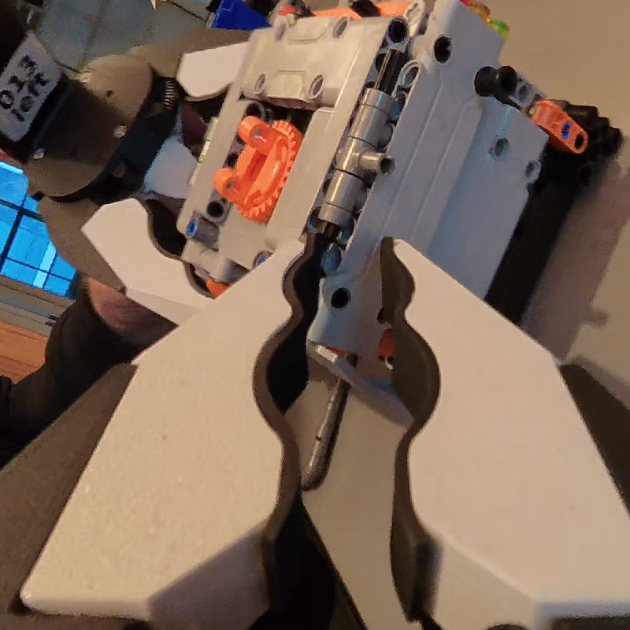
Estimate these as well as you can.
Operator: Identify the one closer to the camera: pixel (x=455, y=452) or the assembly at (x=362, y=135).
Robot: Pixel (x=455, y=452)
Operator: How far does pixel (x=134, y=567) lie from the point of view of this shot?
Robot: About 6.8 cm
Operator: Identify whichever of pixel (x=111, y=607) and pixel (x=606, y=216) lies farther from the camera.
Robot: Pixel (x=606, y=216)
Operator: Estimate the depth separation of pixel (x=431, y=343) relative to pixel (x=158, y=573).
Robot: About 3.1 cm
Operator: How far is pixel (x=584, y=610) from where the picture was taken?
Robot: About 6.2 cm
